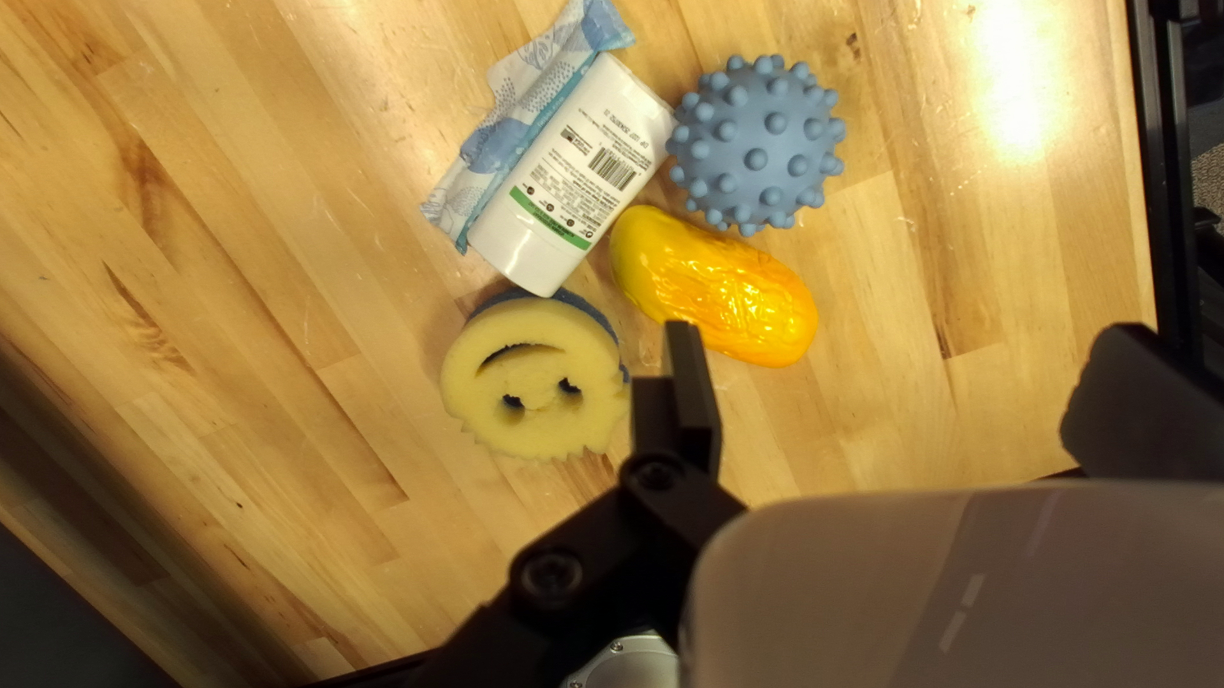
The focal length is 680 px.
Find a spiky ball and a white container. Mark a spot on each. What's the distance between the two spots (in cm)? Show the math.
Spiky ball: pixel (758, 132), depth ≈ 27.4 cm
White container: pixel (593, 158), depth ≈ 32.0 cm
Offset across the image ≈ 6.8 cm
Depth offset = 32.0 - 27.4 = 4.6 cm
Straight-line distance = sqrt(offset across the image^2 + depth offset^2) = sqrt(6.8^2 + 4.6^2) = 8.2 cm
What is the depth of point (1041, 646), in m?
0.062
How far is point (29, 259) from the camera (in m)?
0.395
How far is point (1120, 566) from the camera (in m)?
0.070
